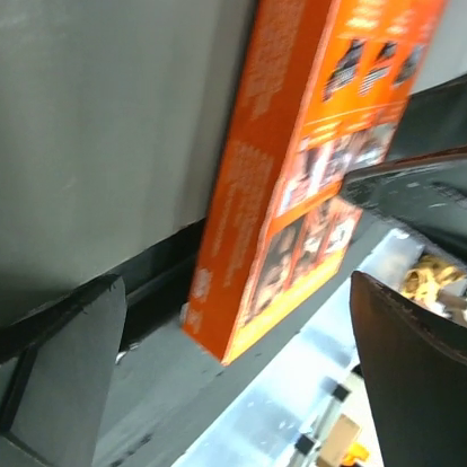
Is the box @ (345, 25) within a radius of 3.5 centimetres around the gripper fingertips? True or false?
False.

